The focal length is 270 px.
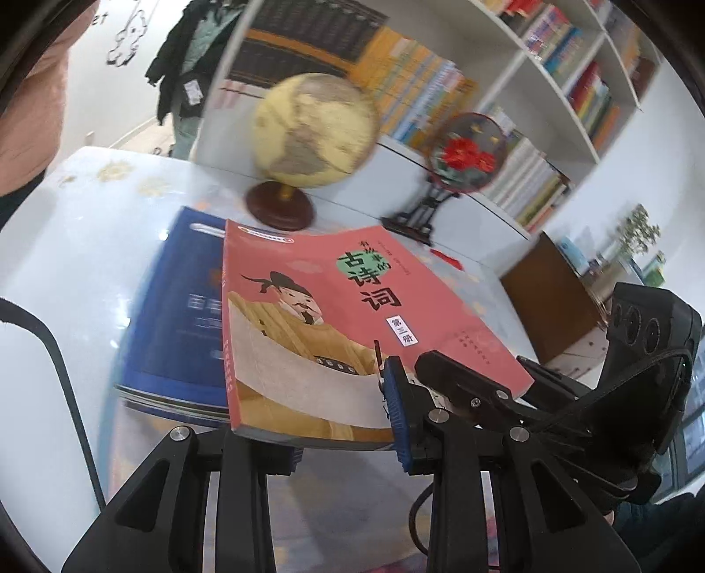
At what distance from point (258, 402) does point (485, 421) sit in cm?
9.8

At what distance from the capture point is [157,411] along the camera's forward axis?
176mm

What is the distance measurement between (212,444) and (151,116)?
117.23 inches

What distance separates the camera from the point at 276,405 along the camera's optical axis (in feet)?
0.259

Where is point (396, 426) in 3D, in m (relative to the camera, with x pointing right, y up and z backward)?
(0.016, -0.045, -0.083)

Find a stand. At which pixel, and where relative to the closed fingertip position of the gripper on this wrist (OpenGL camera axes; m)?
(467, 152), offset (0.261, 0.346, -0.370)

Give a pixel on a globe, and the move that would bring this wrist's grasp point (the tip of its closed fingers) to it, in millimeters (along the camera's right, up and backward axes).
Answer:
(313, 132), offset (-45, 235, -164)

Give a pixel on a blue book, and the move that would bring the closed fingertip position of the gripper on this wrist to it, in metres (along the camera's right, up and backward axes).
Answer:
[176, 309], offset (-0.149, 0.022, -0.070)

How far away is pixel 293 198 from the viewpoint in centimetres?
47.9

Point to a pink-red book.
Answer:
[353,300]

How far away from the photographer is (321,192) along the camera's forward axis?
0.568 meters

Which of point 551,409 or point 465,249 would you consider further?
point 465,249

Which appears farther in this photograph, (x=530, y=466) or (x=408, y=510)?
(x=408, y=510)

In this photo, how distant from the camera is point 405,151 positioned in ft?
1.702

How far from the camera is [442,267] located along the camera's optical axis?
2.124 feet

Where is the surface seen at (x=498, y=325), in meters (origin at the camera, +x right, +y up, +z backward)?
(0.376, -0.081, -0.612)

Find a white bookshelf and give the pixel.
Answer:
(551,57)

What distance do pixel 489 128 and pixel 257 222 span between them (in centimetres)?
51.7

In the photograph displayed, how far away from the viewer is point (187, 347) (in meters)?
0.187

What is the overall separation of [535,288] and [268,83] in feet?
3.079

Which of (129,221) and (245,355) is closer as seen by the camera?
(245,355)

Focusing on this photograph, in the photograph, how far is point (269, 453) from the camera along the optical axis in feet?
0.223
